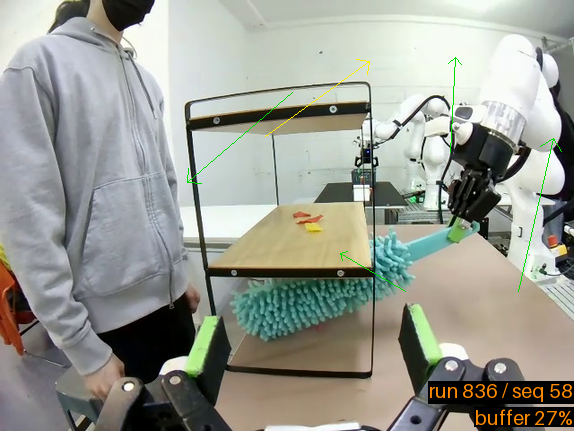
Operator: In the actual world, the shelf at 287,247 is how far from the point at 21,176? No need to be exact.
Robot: I'd say 38 cm.
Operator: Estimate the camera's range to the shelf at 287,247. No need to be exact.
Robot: Estimated at 43 cm.
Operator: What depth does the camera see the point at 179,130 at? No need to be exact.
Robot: About 203 cm.
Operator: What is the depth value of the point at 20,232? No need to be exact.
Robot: That's 33 cm.
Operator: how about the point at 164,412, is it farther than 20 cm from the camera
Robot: No
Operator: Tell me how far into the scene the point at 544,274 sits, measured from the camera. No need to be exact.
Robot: Approximately 79 cm.
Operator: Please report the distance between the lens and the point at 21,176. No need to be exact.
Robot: Roughly 32 cm from the viewpoint.
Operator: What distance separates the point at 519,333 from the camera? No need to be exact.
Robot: Approximately 41 cm.
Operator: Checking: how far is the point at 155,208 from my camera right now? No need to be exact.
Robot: Roughly 58 cm from the viewpoint.
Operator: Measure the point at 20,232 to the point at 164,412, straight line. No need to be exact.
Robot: I'd say 40 cm.
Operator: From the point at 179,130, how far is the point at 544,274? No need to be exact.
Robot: roughly 211 cm
